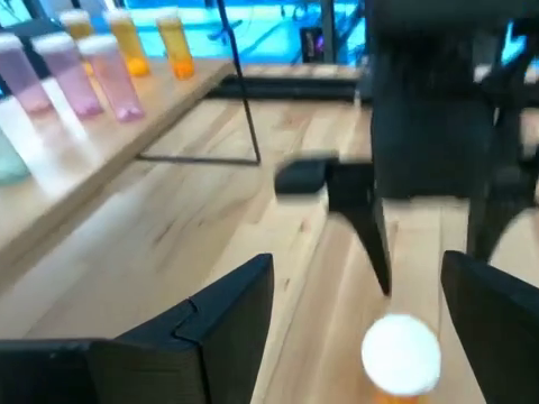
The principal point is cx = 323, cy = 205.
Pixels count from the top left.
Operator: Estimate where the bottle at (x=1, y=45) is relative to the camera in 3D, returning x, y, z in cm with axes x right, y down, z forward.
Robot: [-26.1, -13.0, 29.2]
